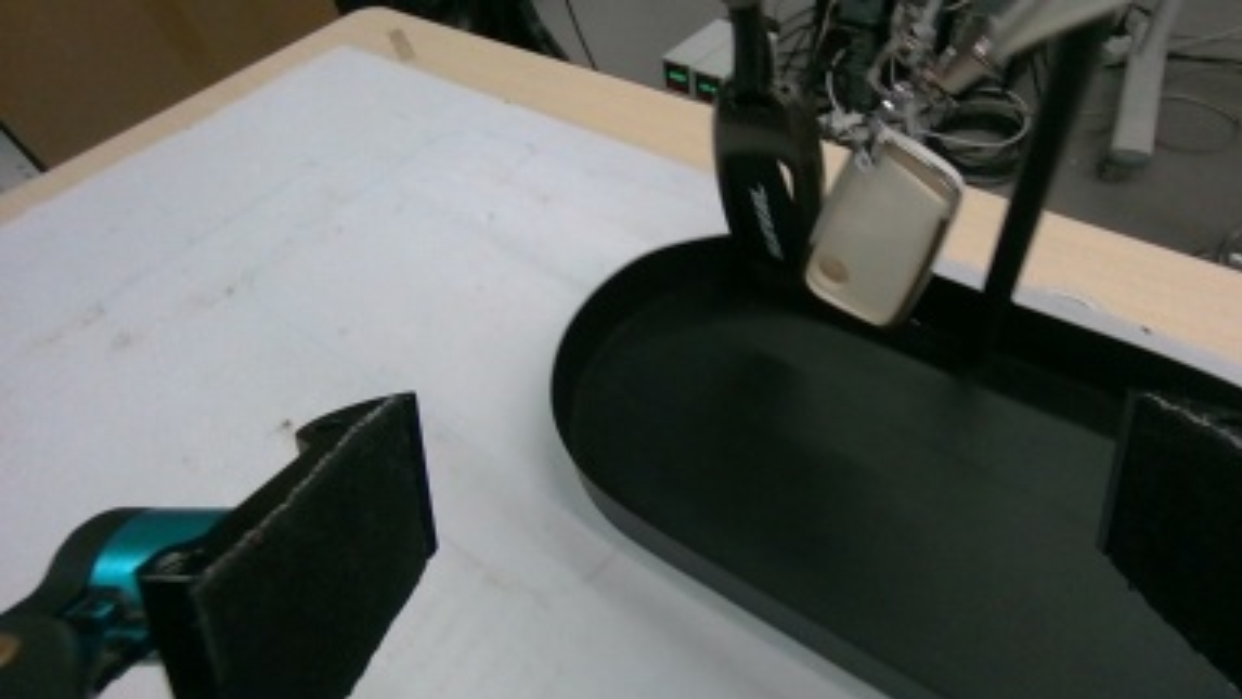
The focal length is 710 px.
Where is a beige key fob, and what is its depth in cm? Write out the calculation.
Position in the image: (882, 225)
Edge pixels: (842, 309), (923, 146)
Apparent span = √((923 − 842)² + (309 − 146)²) = 182 px
Physical span ≈ 6.0 cm
Distance from the camera = focal length × physical span ÷ apparent span = 710 × 6.0 ÷ 182 = 23.4 cm
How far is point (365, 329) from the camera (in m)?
0.35
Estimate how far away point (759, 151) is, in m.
0.25
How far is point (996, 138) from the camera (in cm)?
146.2
